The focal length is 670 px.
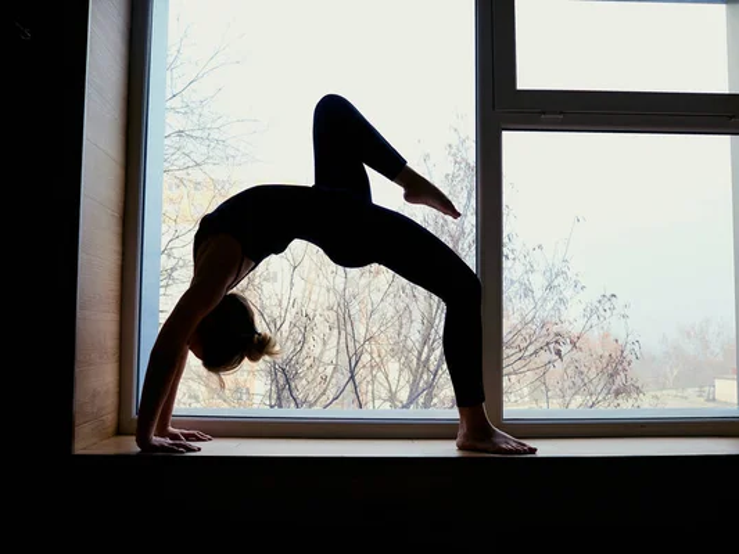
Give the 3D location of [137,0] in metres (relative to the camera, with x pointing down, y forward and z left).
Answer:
(-0.74, 1.82, 0.62)

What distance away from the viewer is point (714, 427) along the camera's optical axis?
179cm

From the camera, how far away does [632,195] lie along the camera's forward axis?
72.2 inches

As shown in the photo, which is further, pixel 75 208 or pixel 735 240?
pixel 735 240

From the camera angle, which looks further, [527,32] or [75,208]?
[527,32]

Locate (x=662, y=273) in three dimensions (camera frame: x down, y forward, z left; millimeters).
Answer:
(-9, 1830, -802)

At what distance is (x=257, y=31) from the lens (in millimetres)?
1850

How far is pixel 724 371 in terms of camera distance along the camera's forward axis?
1839mm

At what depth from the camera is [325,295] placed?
1.77m

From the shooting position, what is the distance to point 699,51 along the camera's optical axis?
1.88 m

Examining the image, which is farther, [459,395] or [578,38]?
[578,38]

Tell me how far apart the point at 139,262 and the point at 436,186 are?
2.63 ft

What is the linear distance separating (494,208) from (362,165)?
1.28 feet

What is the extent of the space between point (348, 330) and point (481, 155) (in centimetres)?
59

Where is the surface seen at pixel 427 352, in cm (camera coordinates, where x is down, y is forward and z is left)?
(20, 177, -15)

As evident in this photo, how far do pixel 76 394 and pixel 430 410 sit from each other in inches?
34.1

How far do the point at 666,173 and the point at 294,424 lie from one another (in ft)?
3.99

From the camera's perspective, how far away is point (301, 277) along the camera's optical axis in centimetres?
178

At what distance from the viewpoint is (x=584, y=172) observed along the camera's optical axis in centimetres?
183

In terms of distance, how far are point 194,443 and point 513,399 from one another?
0.82 meters

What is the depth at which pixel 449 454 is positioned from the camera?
1.47m
